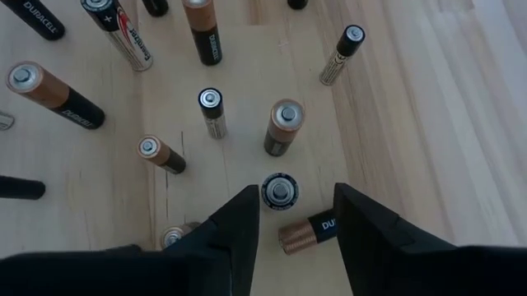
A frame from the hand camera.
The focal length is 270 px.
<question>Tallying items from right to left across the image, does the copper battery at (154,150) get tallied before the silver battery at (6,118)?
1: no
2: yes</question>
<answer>2: yes</answer>
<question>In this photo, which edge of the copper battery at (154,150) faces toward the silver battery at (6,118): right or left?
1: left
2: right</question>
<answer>1: left</answer>
